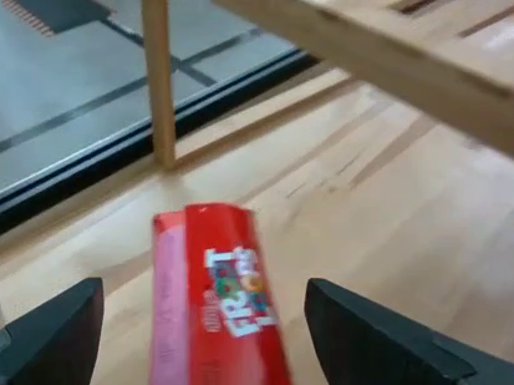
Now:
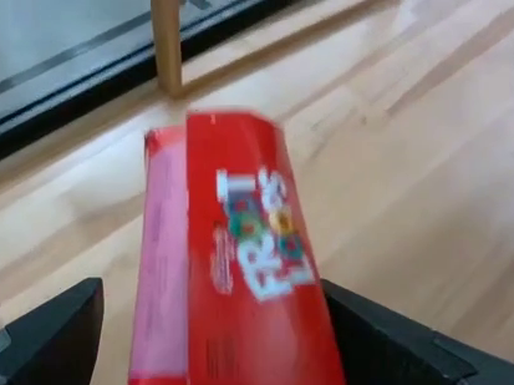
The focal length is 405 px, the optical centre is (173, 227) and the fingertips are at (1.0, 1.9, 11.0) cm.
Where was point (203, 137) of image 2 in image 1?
[195, 223]
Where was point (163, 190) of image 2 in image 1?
[168, 261]
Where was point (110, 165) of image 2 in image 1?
[113, 229]
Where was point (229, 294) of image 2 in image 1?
[216, 334]
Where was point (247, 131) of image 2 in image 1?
[225, 218]
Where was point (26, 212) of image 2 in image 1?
[41, 272]
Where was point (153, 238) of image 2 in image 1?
[162, 295]
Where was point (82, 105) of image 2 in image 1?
[87, 178]
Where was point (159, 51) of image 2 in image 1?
[156, 132]
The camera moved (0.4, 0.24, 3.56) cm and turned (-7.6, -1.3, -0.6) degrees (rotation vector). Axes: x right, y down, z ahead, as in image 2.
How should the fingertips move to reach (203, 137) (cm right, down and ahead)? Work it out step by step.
In image 1: (195, 223)
Lens distortion: small
Without the rotation = (195, 223) rotated by (7.6, 1.3, 0.6) degrees = (205, 169)
Shift in y = 169 − 137 = 32 px
Pixels from centre = 169 − 227 = -58 px
Depth = (focal length × move down − pixels from centre × move ahead) / shift = (405 × 0.24 − (-58) × 3.56) / 32 = (97.2 − (-206.48)) / 32 = 303.68 / 32 = 9.5 cm
Right of the camera = (x − centre x) × depth / focal length = (203 − 173) × 9.5 / 405 = 0.7 cm
Down from the camera = (y − centre y) × depth / focal length = (137 − 227) × 9.5 / 405 = -2.1 cm
From the fingertips = (right, down, depth) − fingertips = (0.7, -2.1, 9.5) − (1.0, 1.9, 11.0) = (-0.3, -4.0, -1.5) cm
Is that point where the fingertips would close? no
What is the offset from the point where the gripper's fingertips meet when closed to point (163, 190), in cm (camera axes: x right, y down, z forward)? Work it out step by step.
In image 1: (168, 261)
Lens distortion: small
Without the rotation = (168, 261) rotated by (7.6, 1.3, 0.6) degrees = (177, 207)
Shift in y = 207 − 190 = 17 px
Pixels from centre = 207 − 227 = -20 px
Depth = (focal length × move down − pixels from centre × move ahead) / shift = (405 × 0.24 − (-20) × 3.56) / 17 = (97.2 − (-71.2)) / 17 = 168.4 / 17 = 9.9 cm
Right of the camera = (x − centre x) × depth / focal length = (163 − 173) × 9.9 / 405 = -0.2 cm
Down from the camera = (y − centre y) × depth / focal length = (190 − 227) × 9.9 / 405 = -0.9 cm
From the fingertips = (right, down, depth) − fingertips = (-0.2, -0.9, 9.9) − (1.0, 1.9, 11.0) = (-1.2, -2.8, -1.1) cm
Is that point where the fingertips would close? no
